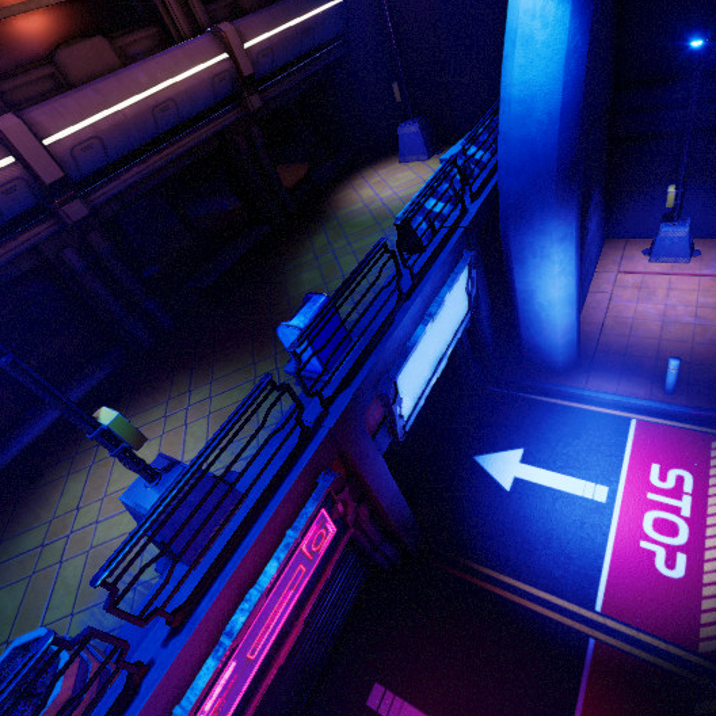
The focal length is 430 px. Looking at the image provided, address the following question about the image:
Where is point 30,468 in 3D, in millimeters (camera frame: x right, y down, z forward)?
(-5683, 1919, 8037)

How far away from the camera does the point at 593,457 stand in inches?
369

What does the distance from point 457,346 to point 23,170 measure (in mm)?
9011

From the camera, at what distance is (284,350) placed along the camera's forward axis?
841 centimetres

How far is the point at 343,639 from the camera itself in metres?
8.69

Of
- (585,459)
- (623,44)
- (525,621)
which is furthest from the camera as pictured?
(623,44)

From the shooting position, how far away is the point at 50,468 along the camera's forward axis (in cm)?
826

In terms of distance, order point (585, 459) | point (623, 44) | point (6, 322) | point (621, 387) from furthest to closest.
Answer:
point (623, 44) → point (621, 387) → point (585, 459) → point (6, 322)

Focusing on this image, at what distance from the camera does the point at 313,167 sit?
45.6ft

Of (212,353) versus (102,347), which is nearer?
(212,353)

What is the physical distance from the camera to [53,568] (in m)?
6.54

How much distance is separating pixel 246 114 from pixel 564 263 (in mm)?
8298

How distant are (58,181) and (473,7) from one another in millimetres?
10963

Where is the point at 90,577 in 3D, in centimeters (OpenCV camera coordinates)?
(-360, 296, 620)

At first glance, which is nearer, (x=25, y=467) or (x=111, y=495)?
(x=111, y=495)

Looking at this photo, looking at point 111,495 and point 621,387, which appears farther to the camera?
point 621,387

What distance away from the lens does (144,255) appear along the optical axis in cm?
1026

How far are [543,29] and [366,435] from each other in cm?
775

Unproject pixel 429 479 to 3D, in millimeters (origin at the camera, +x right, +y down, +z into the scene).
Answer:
(1763, 2926, 10462)

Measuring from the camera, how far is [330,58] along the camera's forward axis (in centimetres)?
1259

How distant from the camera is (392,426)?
23.9ft

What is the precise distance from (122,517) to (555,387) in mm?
9597

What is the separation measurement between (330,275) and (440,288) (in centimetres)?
279
